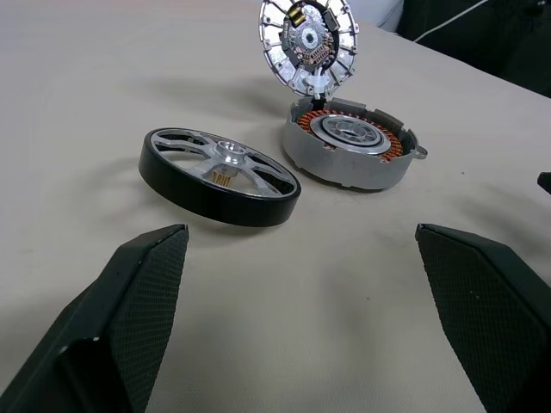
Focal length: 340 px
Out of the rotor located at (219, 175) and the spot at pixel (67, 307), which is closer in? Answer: the spot at pixel (67, 307)
